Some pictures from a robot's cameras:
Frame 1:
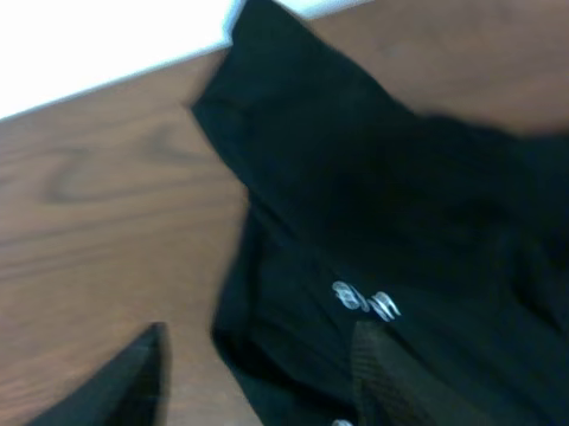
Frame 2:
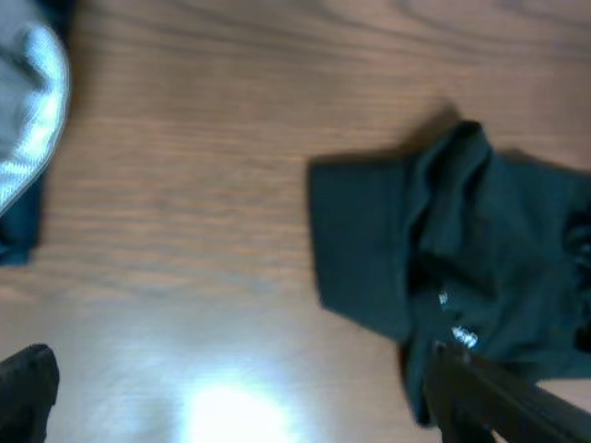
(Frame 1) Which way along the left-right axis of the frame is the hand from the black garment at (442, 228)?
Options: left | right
left
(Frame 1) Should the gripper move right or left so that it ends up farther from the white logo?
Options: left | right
left
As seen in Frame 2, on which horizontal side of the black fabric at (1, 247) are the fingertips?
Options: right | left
right
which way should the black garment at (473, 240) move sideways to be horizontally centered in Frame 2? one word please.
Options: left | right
left
